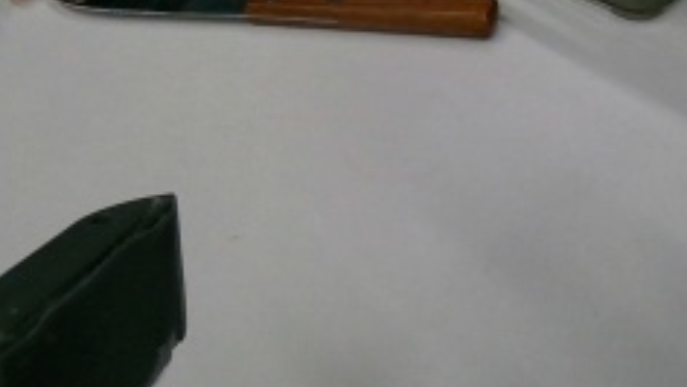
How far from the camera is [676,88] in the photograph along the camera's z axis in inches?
7.36

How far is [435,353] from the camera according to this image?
0.15 m

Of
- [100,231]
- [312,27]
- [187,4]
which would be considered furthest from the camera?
[187,4]

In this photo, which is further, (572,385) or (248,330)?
(248,330)

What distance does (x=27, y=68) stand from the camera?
0.880 feet

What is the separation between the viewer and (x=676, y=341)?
0.14m

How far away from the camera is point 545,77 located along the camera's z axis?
7.98 inches

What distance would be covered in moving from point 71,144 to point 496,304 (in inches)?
6.24

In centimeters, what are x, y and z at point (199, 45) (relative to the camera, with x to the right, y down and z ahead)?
(-5.6, -5.9, 25.4)

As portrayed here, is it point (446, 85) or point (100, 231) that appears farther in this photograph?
point (446, 85)

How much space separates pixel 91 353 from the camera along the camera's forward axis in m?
0.07

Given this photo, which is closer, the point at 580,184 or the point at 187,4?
the point at 580,184

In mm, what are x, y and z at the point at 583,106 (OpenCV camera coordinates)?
(76, -27, 191)

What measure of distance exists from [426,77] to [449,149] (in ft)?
0.12

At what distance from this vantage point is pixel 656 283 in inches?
5.81

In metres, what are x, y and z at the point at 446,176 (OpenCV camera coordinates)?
(0.031, -0.005, 0.184)

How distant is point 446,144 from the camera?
0.633 feet

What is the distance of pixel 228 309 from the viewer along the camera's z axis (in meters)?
0.17

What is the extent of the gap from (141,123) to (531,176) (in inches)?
5.36

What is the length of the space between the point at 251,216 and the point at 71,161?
0.246 ft

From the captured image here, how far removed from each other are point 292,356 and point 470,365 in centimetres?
4.3

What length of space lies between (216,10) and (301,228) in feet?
0.39

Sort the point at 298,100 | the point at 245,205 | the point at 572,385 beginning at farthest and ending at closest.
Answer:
the point at 298,100 → the point at 245,205 → the point at 572,385
